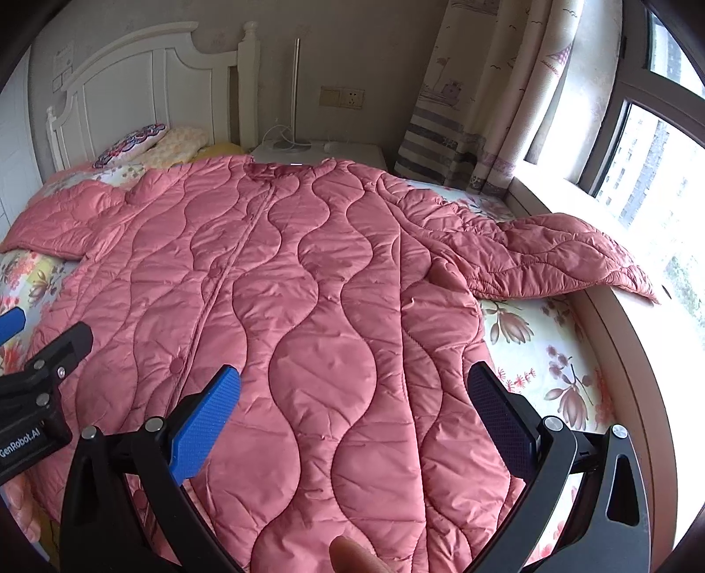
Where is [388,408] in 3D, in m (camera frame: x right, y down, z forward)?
(0.024, 0.081, 0.175)

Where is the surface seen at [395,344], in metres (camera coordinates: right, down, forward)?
(0.032, 0.042, 0.211)

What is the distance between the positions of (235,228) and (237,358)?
17.1cm

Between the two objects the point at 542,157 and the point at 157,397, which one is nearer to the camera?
the point at 157,397

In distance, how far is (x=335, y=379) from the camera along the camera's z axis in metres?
0.19

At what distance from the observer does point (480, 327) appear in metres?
0.23

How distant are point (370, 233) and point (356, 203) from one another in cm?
6.9

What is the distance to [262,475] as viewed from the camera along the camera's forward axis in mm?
131

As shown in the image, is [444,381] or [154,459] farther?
[444,381]

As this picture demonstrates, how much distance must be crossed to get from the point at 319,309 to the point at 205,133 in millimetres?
1160

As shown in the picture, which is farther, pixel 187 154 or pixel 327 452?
pixel 187 154

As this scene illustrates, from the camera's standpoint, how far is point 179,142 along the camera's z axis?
2.608 ft

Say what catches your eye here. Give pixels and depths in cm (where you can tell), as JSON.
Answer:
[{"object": "curtain", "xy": [476, 97], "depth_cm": 48.9}, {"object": "window ledge", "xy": [630, 318]}]

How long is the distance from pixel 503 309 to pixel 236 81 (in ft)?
3.89

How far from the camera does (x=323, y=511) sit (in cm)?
12.2

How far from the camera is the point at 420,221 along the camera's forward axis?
0.34m

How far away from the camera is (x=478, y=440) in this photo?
15.9cm

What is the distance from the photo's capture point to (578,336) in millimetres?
269
